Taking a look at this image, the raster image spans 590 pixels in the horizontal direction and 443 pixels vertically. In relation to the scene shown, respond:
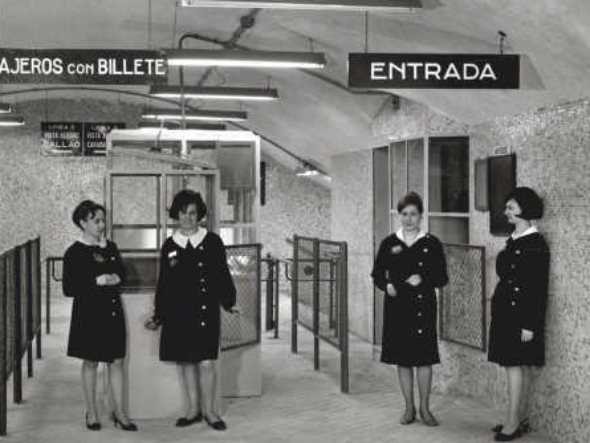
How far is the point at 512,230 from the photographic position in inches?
265

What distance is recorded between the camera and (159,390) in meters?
6.46

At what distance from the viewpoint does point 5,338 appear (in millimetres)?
5851

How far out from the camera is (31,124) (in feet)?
53.0

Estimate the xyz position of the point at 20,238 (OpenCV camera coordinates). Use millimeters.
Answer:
(-5068, 306, 16055)

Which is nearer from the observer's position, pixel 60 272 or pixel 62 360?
pixel 62 360

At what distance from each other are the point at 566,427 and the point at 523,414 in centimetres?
29

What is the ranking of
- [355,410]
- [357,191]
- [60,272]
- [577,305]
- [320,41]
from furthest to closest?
1. [60,272]
2. [357,191]
3. [320,41]
4. [355,410]
5. [577,305]

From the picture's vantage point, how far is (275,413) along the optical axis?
6.84 meters

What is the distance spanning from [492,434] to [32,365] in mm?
4535

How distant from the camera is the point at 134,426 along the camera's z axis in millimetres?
6168

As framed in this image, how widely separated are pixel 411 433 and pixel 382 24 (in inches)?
131

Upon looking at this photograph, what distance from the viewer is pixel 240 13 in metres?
8.44

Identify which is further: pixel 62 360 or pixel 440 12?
pixel 62 360

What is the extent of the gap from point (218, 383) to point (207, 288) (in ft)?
2.64

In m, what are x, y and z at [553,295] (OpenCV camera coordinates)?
(1.78, 0.51, 6.20)

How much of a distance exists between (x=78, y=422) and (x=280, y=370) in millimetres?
2626

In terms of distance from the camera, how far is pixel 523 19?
5632 millimetres

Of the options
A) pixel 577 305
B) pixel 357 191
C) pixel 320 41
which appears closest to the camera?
pixel 577 305

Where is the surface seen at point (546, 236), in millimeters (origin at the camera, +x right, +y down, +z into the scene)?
(1755, 107, 6283)

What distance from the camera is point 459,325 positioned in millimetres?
7531

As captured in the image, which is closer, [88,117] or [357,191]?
[357,191]

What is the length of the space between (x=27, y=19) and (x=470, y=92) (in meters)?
4.72
